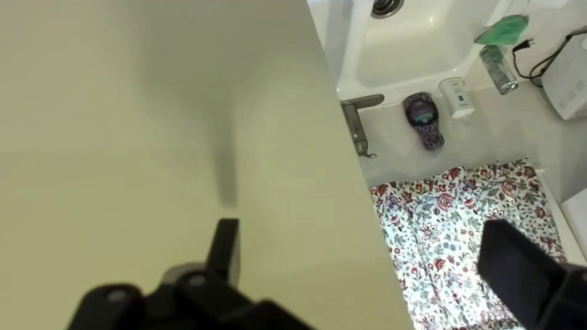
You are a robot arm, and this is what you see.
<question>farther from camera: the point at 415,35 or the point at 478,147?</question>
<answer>point at 478,147</answer>
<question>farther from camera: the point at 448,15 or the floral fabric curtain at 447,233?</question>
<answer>floral fabric curtain at 447,233</answer>
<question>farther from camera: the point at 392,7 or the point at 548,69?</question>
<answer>point at 548,69</answer>
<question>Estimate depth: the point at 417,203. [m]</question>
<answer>1.71</answer>
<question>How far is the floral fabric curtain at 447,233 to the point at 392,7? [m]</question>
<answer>0.83</answer>
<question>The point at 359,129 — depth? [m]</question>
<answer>1.58</answer>
